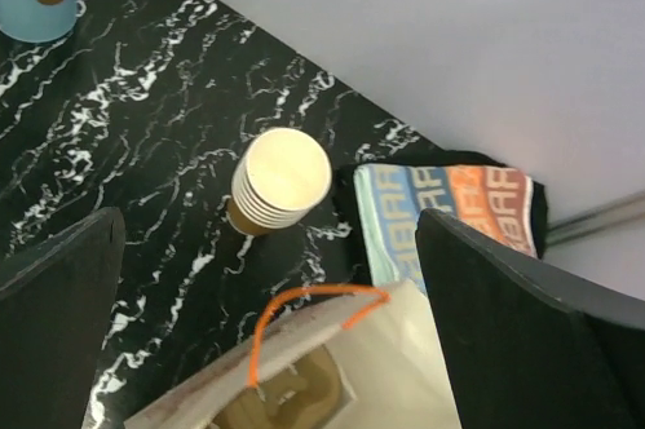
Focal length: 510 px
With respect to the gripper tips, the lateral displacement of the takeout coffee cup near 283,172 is 0.4 inches right.
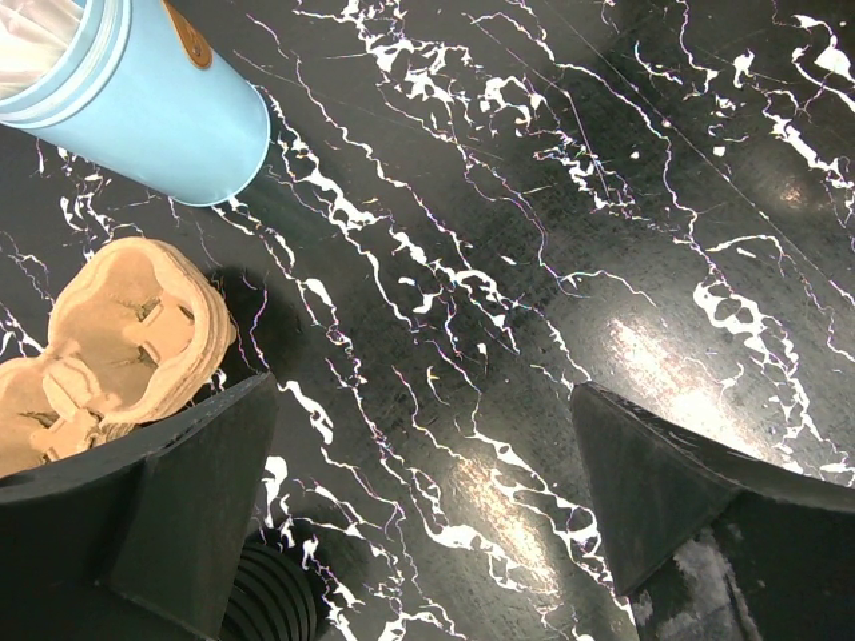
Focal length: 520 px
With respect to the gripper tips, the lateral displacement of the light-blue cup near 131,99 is 6.2 inches left.
